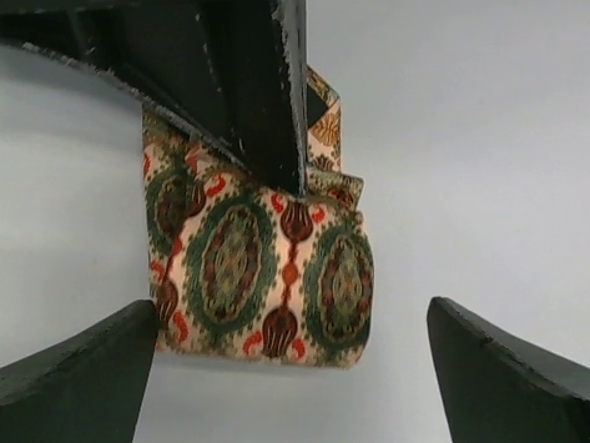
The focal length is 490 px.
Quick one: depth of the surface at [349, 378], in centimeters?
Around 19.6 cm.
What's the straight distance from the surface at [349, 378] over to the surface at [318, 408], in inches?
Around 0.7 in.
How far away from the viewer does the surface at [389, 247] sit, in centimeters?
Around 20.3 cm.
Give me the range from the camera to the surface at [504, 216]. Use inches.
Around 8.2 in.
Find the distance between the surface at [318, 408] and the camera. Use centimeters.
Around 19.4 cm.
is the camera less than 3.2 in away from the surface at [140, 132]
No.
